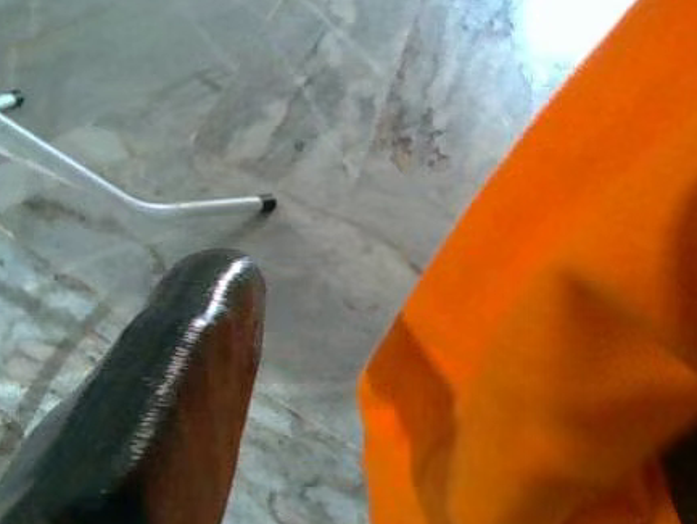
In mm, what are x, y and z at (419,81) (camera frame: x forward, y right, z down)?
(1282, 140, -355)

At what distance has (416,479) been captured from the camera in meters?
0.104

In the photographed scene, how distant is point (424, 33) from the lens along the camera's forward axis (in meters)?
1.391

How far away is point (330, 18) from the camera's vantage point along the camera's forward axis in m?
1.417

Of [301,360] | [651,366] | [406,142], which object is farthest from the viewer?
[406,142]

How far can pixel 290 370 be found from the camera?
34.59 inches

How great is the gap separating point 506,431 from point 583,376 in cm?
1.4

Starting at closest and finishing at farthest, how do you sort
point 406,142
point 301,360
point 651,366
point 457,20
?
point 651,366 → point 301,360 → point 406,142 → point 457,20

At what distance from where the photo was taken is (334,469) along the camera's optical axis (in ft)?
2.627

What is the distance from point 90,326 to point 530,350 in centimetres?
92.4

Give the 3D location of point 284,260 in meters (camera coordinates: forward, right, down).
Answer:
(0.985, -0.094, -0.002)

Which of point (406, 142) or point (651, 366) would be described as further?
point (406, 142)

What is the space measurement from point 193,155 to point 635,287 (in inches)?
44.04

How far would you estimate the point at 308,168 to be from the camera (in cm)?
111.3

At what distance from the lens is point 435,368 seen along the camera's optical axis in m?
0.099

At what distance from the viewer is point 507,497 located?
0.078 metres

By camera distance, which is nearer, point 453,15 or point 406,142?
point 406,142

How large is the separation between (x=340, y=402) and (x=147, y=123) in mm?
637

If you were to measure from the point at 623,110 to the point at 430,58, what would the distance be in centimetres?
133.0

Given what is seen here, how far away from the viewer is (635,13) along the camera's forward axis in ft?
0.243

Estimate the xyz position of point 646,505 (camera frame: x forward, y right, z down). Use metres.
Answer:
(0.085, 0.040, 0.033)

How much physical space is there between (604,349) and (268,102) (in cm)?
121.4

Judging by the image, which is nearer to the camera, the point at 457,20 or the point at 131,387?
the point at 131,387
